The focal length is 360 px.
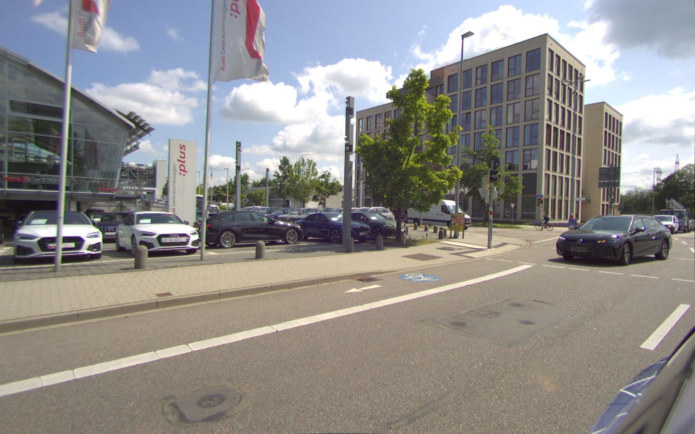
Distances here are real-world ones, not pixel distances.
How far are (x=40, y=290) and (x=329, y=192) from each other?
37642mm

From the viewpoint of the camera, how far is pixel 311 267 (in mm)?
8842

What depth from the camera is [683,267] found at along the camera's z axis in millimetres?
9941

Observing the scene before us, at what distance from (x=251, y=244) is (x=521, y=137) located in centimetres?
5022

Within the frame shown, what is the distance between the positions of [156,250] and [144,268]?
9.89 ft

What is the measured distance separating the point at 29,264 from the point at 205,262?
14.3ft

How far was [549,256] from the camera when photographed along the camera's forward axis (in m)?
12.2

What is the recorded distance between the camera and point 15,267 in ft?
27.6

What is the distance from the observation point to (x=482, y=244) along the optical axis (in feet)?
51.0

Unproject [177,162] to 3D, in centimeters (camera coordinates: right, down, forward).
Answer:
(-720, -210, 1562)

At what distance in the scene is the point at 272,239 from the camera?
15.2 meters

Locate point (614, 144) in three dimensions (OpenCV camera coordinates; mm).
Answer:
(55362, -13494, 73261)

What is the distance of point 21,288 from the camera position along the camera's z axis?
5.90m

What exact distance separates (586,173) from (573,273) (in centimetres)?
7704

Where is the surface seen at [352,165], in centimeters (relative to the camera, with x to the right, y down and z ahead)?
(38, -190, 1484)

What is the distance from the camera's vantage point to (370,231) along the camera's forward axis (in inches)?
640

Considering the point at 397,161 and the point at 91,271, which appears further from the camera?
the point at 397,161

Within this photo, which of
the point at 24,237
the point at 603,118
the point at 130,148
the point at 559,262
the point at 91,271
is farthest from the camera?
the point at 603,118

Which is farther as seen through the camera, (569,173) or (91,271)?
(569,173)

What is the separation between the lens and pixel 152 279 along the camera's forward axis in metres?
6.94

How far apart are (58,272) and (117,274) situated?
4.28 ft

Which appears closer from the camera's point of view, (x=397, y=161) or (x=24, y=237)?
(x=24, y=237)

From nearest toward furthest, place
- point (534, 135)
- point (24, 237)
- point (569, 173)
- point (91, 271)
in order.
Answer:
point (91, 271) < point (24, 237) < point (534, 135) < point (569, 173)
